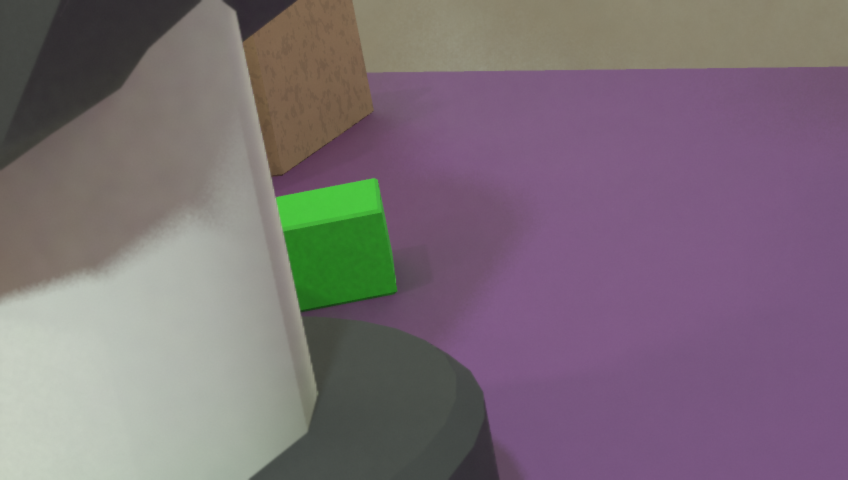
The block located at (338, 244) sits 18in from the camera.
The distance from the camera to point (676, 218) is 19in.
Point (273, 100) is at a depth of 25in.
The camera's distance to point (682, 106) is greater than its distance to point (189, 262) by 15in.
From the look of it, point (328, 362) is 12in from the camera.
The vector from point (331, 284) to point (184, 273) has a length of 8in.
The depth of point (331, 284) is 18in.
From the lens, point (184, 273) is about 10in away.
